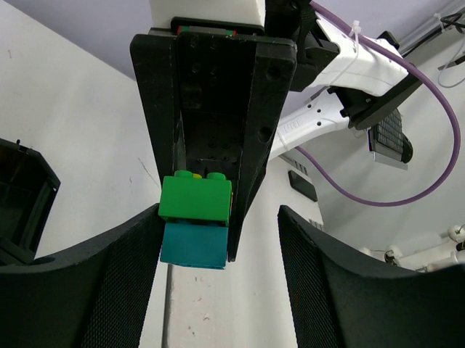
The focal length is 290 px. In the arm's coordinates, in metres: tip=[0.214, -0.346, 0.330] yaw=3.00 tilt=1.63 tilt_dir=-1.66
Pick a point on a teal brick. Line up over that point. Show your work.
Teal brick: pixel (193, 245)
Where the gripper would land: (45, 333)
Gap right in the image ≈ -0.009 m (measured parallel to the ground, though from here the point appears right of the landing spot)
Gap up in the image ≈ -0.022 m (measured parallel to the ground, though from here the point appears above the landing spot)
Image right, in the arm's axes = (cos(yaw), sin(yaw)) = (cos(3.00), sin(3.00)) = (-0.990, 0.141)
Image up, in the arm's axes = (-sin(yaw), cos(yaw)) = (-0.141, -0.990)
Move = gap right × image right + gap up × image up = -0.009 × (-0.990, 0.141) + (-0.022) × (-0.141, -0.990) = (0.012, 0.021) m
Goal = tip + move = (0.214, -0.346) + (0.012, 0.021) = (0.226, -0.325) m
Distance to move = √(0.012² + 0.021²) = 0.024 m
Lined up before the move (within 0.02 m)? 0.024 ≥ 0.02, so no
